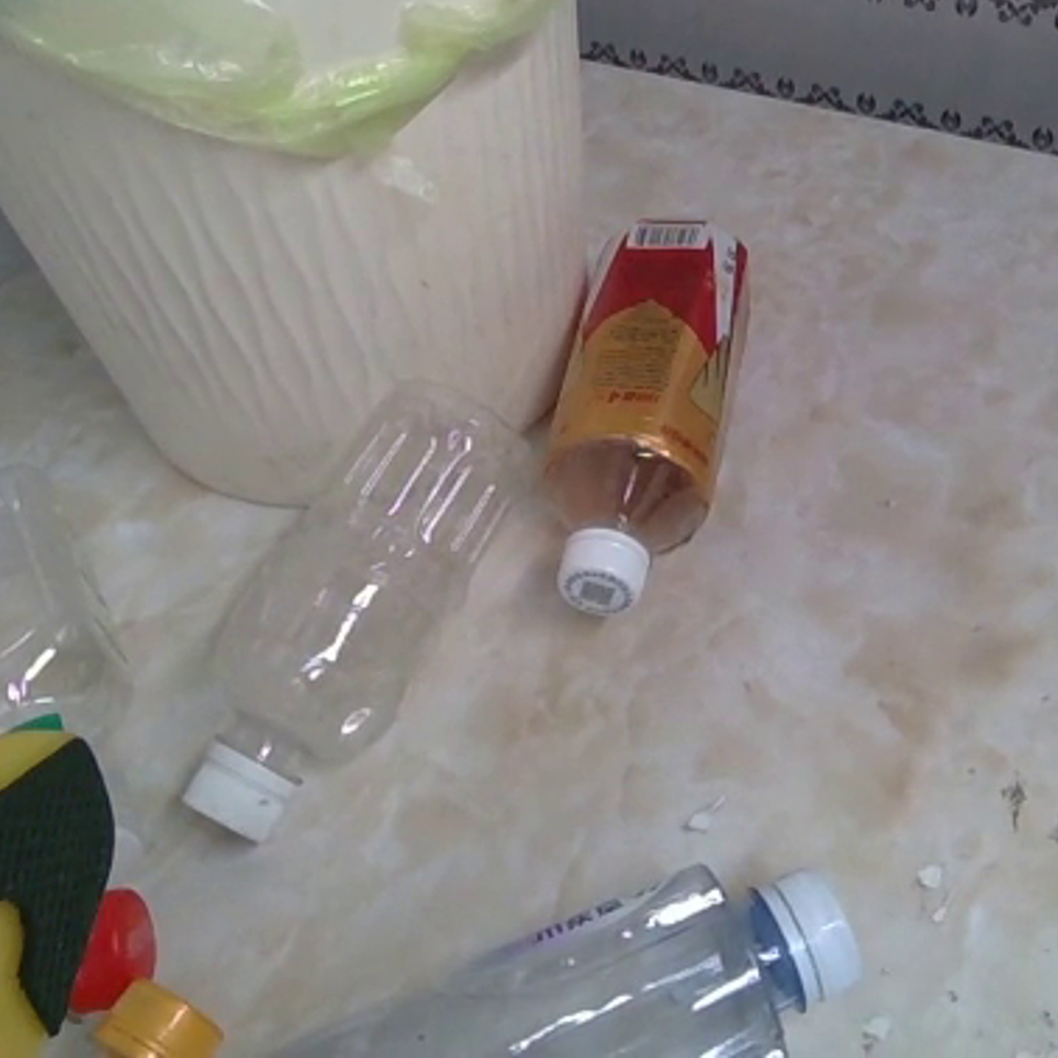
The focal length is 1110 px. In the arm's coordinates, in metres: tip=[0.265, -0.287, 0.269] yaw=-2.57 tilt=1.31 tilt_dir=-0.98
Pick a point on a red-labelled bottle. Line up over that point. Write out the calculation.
Red-labelled bottle: pixel (645, 373)
Spot straight below the gripper: below the picture
Gap right in the picture ~ -0.013 m
Gap up in the picture ~ 0.272 m
Picture right, in the arm's axes = (cos(yaw), sin(yaw)) = (cos(-2.57), sin(-2.57)) = (-0.841, -0.541)
Picture up, in the arm's axes = (-sin(yaw), cos(yaw)) = (0.541, -0.841)
Move = gap right * picture right + gap up * picture up = -0.013 * (-0.841, -0.541) + 0.272 * (0.541, -0.841) = (0.158, -0.222) m
Target = tip + move = (0.265, -0.287) + (0.158, -0.222) = (0.423, -0.509) m
Distance to move = sqrt(0.158**2 + (-0.222)**2) = 0.272 m
Lined up to begin with (within 0.02 m)? 0.272 >= 0.02, so no
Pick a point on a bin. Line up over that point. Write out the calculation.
Bin: pixel (323, 275)
Spot straight below the gripper: below the picture
Gap right in the picture ~ -0.120 m
Gap up in the picture ~ 0.261 m
Picture right, in the arm's axes = (cos(yaw), sin(yaw)) = (cos(-2.57), sin(-2.57)) = (-0.841, -0.541)
Picture up, in the arm's axes = (-sin(yaw), cos(yaw)) = (0.541, -0.841)
Move = gap right * picture right + gap up * picture up = -0.120 * (-0.841, -0.541) + 0.261 * (0.541, -0.841) = (0.242, -0.155) m
Target = tip + move = (0.265, -0.287) + (0.242, -0.155) = (0.507, -0.442) m
Distance to move = sqrt(0.242**2 + (-0.155)**2) = 0.287 m
Lined up to begin with (within 0.02 m)? 0.287 >= 0.02, so no
